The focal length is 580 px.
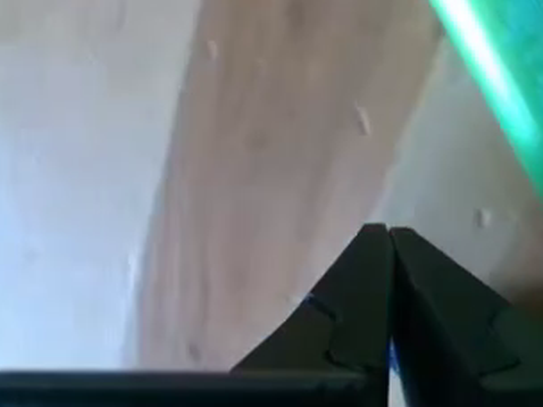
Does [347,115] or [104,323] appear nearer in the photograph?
[347,115]

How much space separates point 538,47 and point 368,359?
0.145 ft

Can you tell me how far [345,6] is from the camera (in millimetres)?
102

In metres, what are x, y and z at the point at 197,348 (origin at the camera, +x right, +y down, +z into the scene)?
(-0.018, 0.035, 0.146)

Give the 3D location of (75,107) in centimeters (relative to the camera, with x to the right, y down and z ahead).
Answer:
(-4.2, -2.1, 13.0)

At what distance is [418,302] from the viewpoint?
7.7cm

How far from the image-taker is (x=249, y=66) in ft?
0.370

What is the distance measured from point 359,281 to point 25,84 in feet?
0.303

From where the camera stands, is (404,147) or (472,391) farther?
(404,147)

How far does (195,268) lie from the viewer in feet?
0.448

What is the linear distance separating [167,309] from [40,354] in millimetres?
45

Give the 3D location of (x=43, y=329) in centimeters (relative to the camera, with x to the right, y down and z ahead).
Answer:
(-5.9, 3.3, 16.1)

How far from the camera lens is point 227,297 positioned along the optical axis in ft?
0.449

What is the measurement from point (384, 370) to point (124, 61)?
0.287 ft

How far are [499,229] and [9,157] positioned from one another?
0.366 ft

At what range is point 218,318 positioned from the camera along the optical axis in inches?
5.51

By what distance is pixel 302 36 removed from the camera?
0.351ft

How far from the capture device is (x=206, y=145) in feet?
0.403

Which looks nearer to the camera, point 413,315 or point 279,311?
point 413,315

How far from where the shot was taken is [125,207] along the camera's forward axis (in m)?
0.137

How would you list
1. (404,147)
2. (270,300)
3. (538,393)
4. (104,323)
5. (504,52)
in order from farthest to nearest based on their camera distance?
(104,323) → (270,300) → (404,147) → (504,52) → (538,393)

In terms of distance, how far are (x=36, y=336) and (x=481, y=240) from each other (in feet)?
0.391

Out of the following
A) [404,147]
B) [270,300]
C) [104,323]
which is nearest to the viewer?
[404,147]
